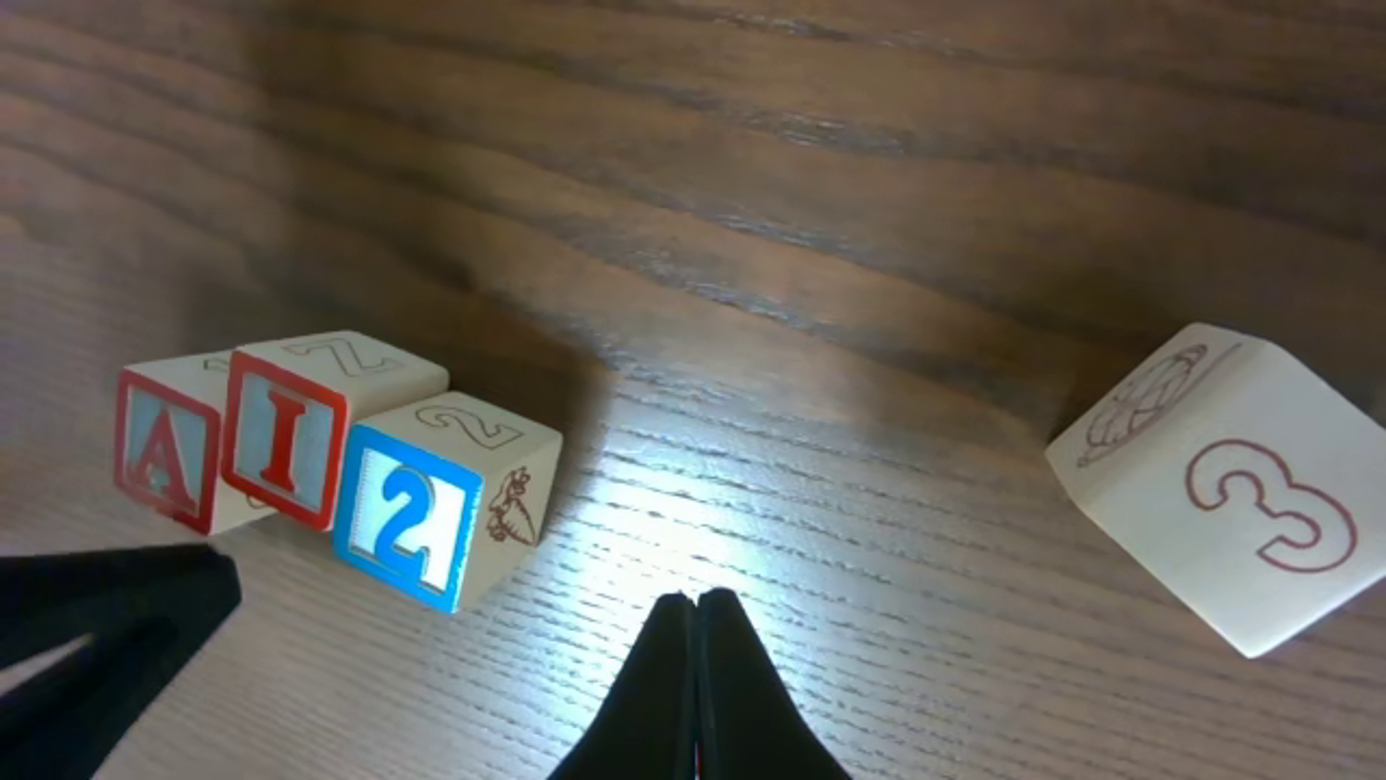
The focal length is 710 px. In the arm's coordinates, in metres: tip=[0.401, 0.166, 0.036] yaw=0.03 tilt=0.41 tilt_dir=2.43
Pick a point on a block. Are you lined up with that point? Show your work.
Block: at (1220, 462)
Spot straight below the gripper: (758, 528)
Gap right in the image: about 0.065 m
Gap up in the image: about 0.027 m
Image right, in the arm's axes = (cos(yaw), sin(yaw)) = (cos(0.03), sin(0.03)) = (1.000, 0.030)
Image up, in the arm's axes = (-sin(yaw), cos(yaw)) = (-0.030, 1.000)
Move = gap right * image right + gap up * image up = 0.065 * (1.000, 0.030) + 0.027 * (-0.030, 1.000) = (0.064, 0.029) m
Goal = tip + move = (0.401, 0.166) + (0.064, 0.029) = (0.465, 0.195) m
Distance to move = sqrt(0.064^2 + 0.029^2) = 0.070 m
Lined up (within 0.02 m)? 0.070 >= 0.02, so no
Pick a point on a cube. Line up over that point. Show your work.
Cube: at (449, 458)
Spot straight below the gripper: (758, 528)
Gap right in the image: about -0.049 m
Gap up in the image: about 0.017 m
Image right, in the arm's axes = (cos(yaw), sin(yaw)) = (cos(0.03), sin(0.03)) = (1.000, 0.030)
Image up, in the arm's axes = (-sin(yaw), cos(yaw)) = (-0.030, 1.000)
Move = gap right * image right + gap up * image up = -0.049 * (1.000, 0.030) + 0.017 * (-0.030, 1.000) = (-0.050, 0.016) m
Goal = tip + move = (0.401, 0.166) + (-0.050, 0.016) = (0.351, 0.182) m
Distance to move = sqrt((-0.050)^2 + 0.016^2) = 0.052 m
Lined up before the move (within 0.02 m)? 0.052 >= 0.02, so no
